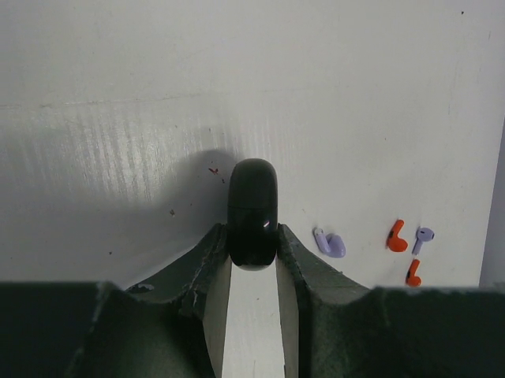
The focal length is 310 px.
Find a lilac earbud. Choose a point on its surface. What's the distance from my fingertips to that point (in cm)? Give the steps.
Where the fingertips would meet: at (253, 229), depth ≈ 14.9 cm
Lilac earbud: at (330, 244), depth ≈ 21.6 cm
Ahead = object depth - fingertip depth = 21.6 - 14.9 = 6.7 cm
Right of the fingertips ≈ 5.4 cm
Down from the fingertips ≈ 1.9 cm
Total distance = sqrt(ahead^2 + right^2 + down^2) = sqrt(6.7^2 + 5.4^2 + 1.9^2) = 8.8 cm
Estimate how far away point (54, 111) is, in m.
0.099
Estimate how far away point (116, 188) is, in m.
0.116
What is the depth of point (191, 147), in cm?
13.4
